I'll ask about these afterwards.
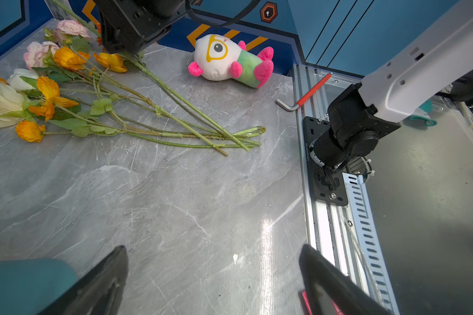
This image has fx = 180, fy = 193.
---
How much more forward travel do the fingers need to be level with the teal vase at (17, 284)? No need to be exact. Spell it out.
Three centimetres
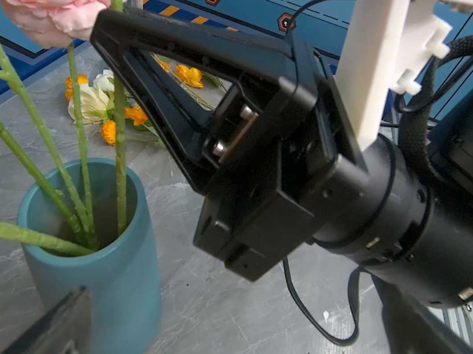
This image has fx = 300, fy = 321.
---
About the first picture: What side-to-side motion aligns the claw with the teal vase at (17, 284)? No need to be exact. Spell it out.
Seventeen centimetres left
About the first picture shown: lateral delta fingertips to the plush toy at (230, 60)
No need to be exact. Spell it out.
Four centimetres right
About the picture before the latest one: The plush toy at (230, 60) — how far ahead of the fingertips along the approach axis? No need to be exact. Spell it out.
Thirty-nine centimetres
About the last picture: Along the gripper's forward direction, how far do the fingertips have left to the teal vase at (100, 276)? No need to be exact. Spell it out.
Six centimetres
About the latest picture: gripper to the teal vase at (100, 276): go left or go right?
Left
